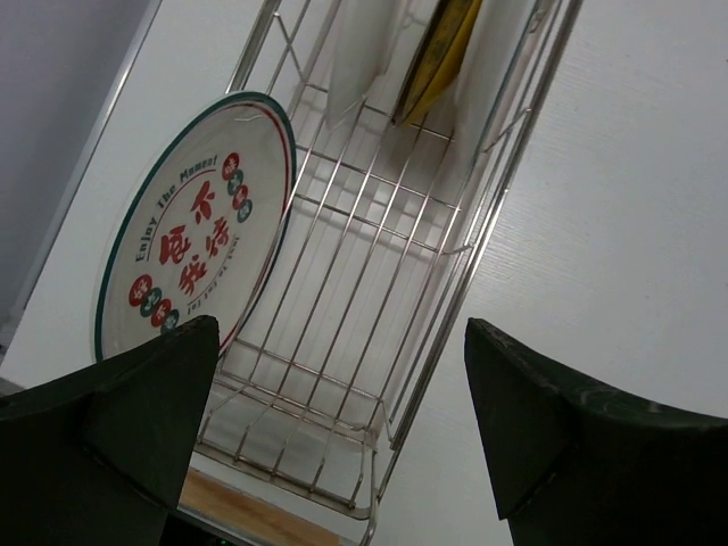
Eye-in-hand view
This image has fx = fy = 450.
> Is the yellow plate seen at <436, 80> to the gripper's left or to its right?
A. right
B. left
A. right
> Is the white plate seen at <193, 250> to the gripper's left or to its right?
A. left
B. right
A. left
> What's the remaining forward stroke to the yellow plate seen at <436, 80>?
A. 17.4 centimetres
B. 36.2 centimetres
A. 17.4 centimetres
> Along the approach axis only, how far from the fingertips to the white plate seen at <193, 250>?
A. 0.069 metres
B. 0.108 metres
B. 0.108 metres
